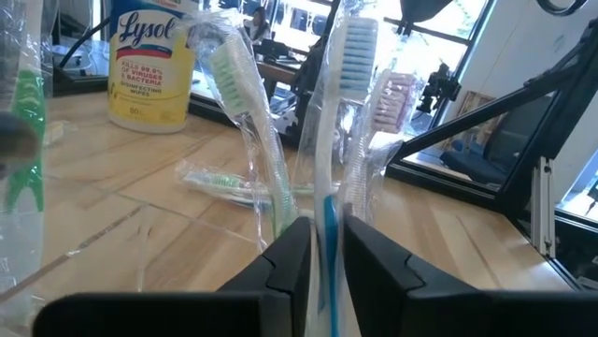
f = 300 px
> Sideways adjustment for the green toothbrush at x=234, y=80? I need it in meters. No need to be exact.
Left: 0.04 meters.
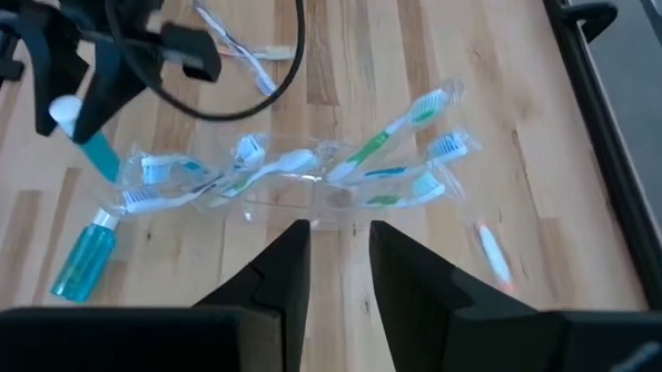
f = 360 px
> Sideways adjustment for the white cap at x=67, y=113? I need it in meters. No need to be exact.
Left: 0.18 meters.
